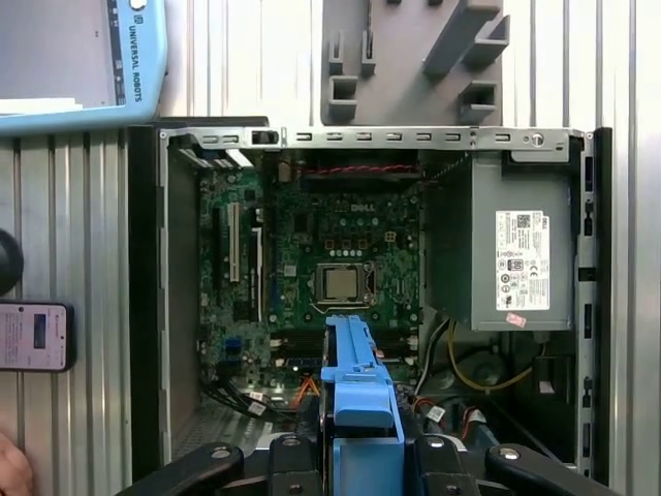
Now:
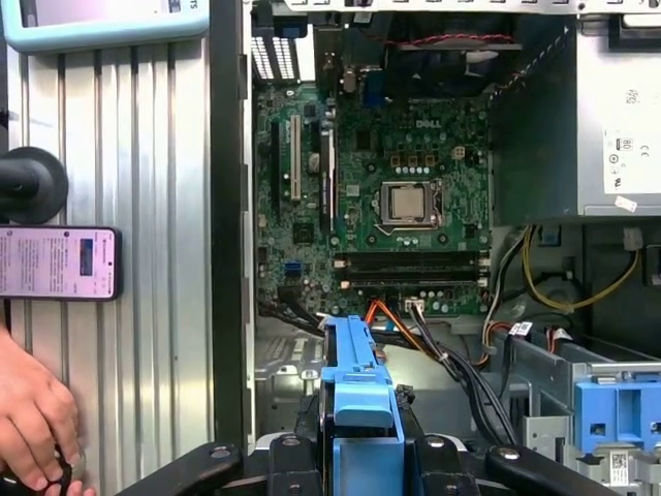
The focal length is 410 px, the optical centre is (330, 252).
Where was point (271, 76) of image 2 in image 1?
[210, 166]
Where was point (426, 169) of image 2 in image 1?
[358, 252]
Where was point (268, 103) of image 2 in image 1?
[210, 188]
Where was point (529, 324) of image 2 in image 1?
[442, 411]
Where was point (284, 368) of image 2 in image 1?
hidden
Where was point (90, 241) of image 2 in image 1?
[43, 316]
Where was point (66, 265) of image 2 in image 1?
[21, 338]
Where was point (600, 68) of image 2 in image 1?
[493, 194]
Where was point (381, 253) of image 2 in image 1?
[316, 331]
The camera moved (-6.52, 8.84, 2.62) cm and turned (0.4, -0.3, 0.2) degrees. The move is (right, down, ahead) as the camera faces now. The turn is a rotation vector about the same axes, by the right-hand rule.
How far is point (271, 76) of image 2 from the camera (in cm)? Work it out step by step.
Same point in image 1: (210, 166)
Lens distortion: small
Without the rotation = (210, 166) rotated by (-0.4, 0.3, -0.2) degrees = (212, 170)
Shift in y = 170 - 76 = 94 px
Pixels from centre = 170 - 252 = -82 px
Depth = (focal length * move down - pixels from centre * move ahead) / shift = (410 * 8.84 - (-82) * 2.62) / 94 = (3624.4 - (-214.84)) / 94 = 3839.24 / 94 = 40.8 cm
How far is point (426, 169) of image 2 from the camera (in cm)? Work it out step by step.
Same point in image 1: (358, 252)
Lens distortion: small
Without the rotation = (358, 252) rotated by (-0.4, 0.3, -0.2) degrees = (360, 255)
Shift in y = 255 - 169 = 86 px
Pixels from centre = 255 - 252 = 3 px
Depth = (focal length * move down - pixels from centre * move ahead) / shift = (410 * 8.84 - 3 * 2.62) / 86 = (3624.4 - 7.86) / 86 = 3616.54 / 86 = 42.1 cm
